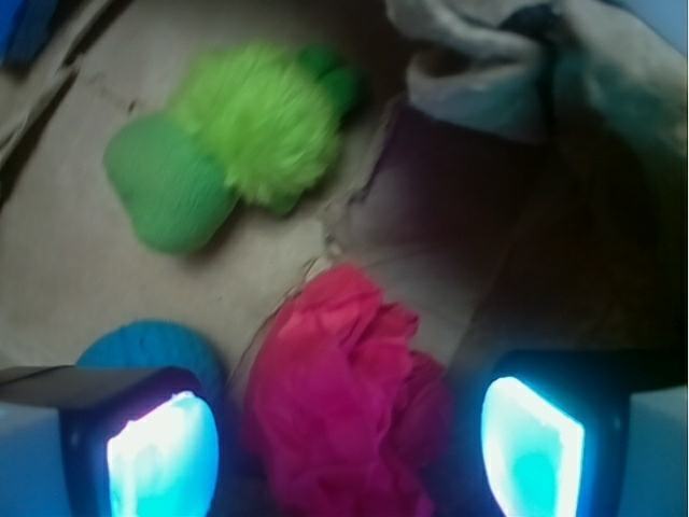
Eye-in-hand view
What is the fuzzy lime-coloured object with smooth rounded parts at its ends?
It looks like a soft plush toy.

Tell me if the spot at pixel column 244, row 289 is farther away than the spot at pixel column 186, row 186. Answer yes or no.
yes

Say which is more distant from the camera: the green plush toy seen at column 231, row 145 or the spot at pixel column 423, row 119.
the spot at pixel column 423, row 119

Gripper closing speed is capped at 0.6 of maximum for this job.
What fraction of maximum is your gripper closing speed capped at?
0.6 of maximum

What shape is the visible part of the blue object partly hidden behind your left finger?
Rounded, like a dome

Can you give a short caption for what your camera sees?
Gripper above colourful soft items on cardboard

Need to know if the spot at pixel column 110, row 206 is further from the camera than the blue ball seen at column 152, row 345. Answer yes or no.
yes

